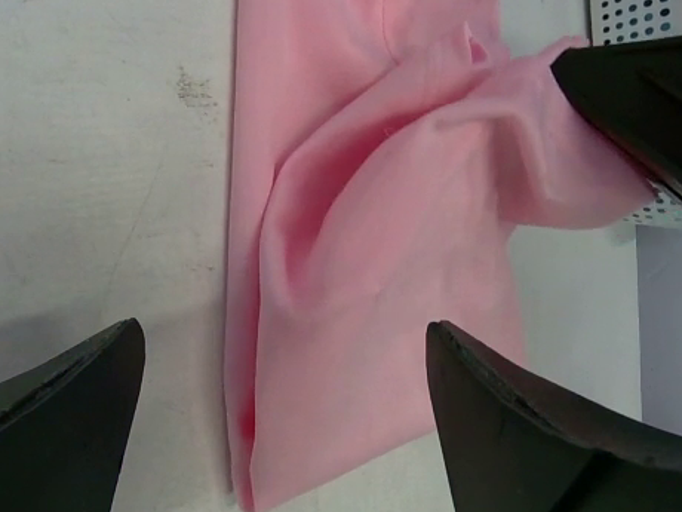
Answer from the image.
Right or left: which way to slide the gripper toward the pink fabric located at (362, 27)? right
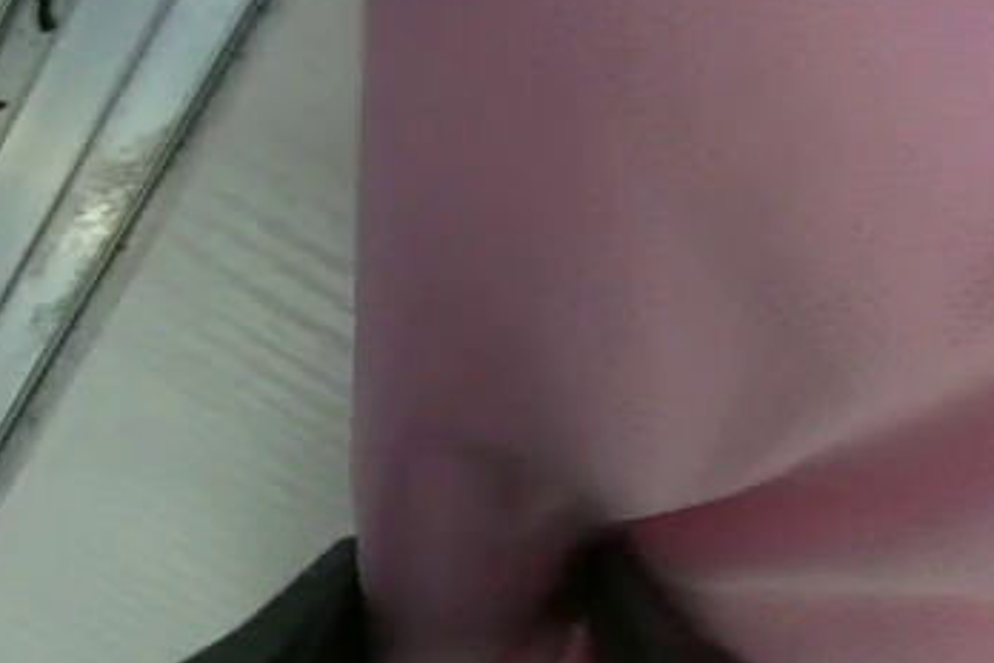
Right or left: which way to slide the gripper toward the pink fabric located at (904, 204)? right
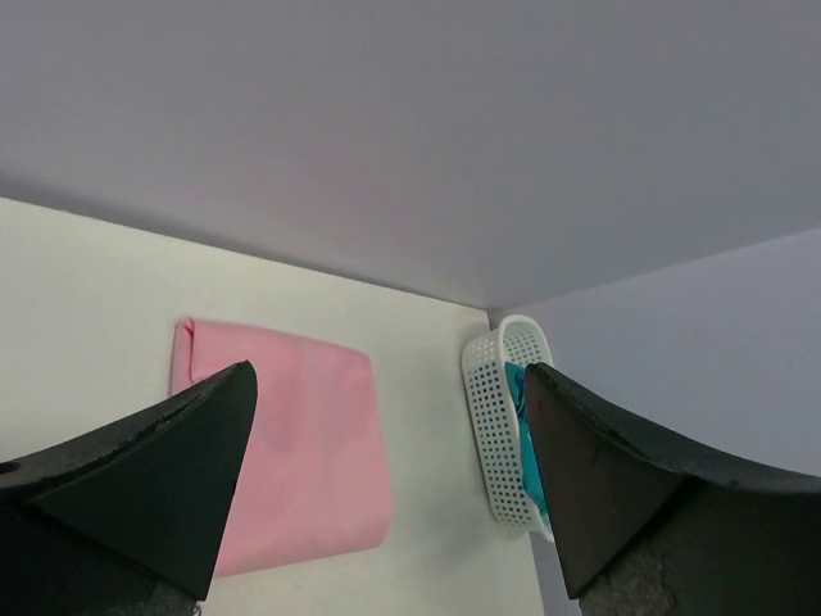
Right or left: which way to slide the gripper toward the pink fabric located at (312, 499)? left
